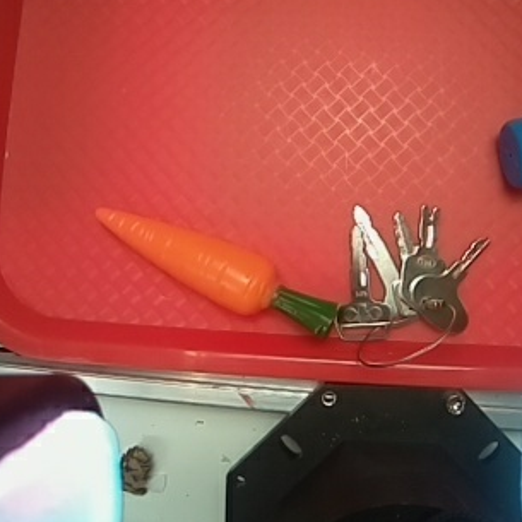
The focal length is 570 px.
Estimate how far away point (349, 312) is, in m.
0.281
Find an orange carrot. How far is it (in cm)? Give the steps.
Pixel: (231, 276)
Opposite edges: (106, 227), (332, 317)
Apparent span = sqrt((332 - 106)^2 + (317 - 227)^2) = 243 px
Physical span: about 12.2 cm
Distance = focal length * physical span / apparent span = 570 * 12.2 / 243 = 28.6 cm
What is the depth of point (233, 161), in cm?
29.0
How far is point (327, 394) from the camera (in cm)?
26.7
